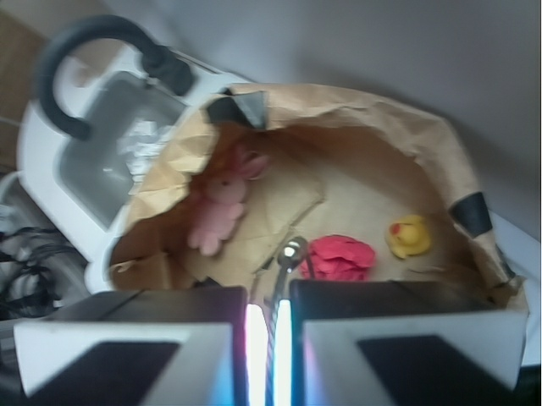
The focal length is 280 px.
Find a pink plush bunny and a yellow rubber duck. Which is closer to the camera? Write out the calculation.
Pink plush bunny: at (218, 205), depth ≈ 24.6 cm
Yellow rubber duck: at (407, 236), depth ≈ 20.2 cm
Depths: 20.2 < 24.6
Closer: yellow rubber duck
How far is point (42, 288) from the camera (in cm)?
32.0
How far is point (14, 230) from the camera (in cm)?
36.6
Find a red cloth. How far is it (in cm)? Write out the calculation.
Pixel: (340, 257)
Edges: (310, 257), (374, 257)
Apparent size = 374 - 310 = 64 px
Real size ≈ 4.9 cm
Depth = focal length · real size / apparent size = 280 · 4.9 / 64 = 21.4 cm
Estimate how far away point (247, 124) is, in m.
0.166
